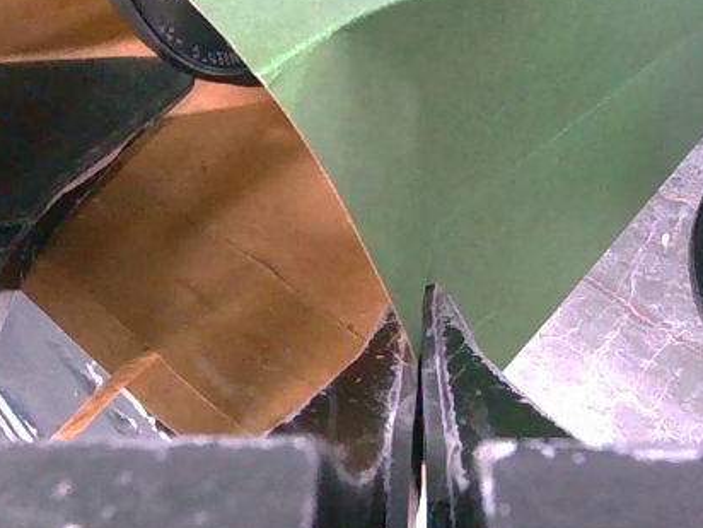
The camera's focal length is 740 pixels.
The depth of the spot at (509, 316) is 184 mm.
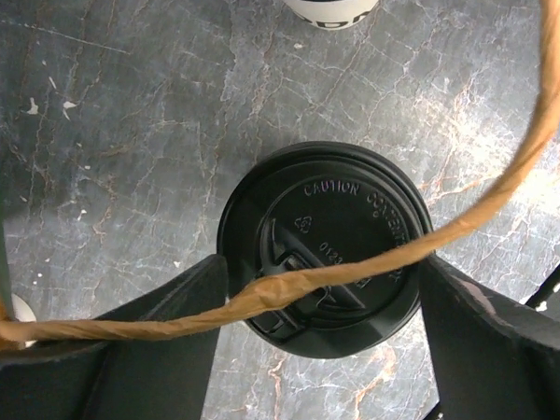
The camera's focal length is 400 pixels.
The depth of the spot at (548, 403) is 58 mm.
